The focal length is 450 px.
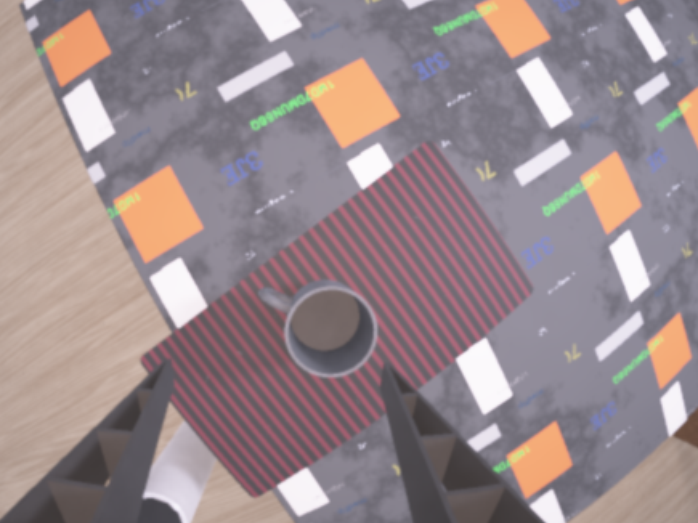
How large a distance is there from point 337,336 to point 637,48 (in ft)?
2.151

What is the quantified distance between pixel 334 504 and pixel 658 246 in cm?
59.8

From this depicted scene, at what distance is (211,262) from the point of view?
0.518 m

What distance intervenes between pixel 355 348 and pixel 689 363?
23.12 inches

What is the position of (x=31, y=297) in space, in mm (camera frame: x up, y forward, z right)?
(-128, 1201, -1015)

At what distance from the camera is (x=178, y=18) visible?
0.507 m

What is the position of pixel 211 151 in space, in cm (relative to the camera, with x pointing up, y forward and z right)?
(13.3, 51.6, -16.5)

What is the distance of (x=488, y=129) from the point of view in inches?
21.80

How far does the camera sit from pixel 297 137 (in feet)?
1.730

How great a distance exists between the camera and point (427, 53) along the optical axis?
544mm

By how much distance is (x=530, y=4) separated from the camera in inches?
22.09

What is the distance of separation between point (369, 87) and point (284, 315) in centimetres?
29.9

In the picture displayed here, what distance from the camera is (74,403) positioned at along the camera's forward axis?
122.3 centimetres

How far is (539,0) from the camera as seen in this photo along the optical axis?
1.847ft
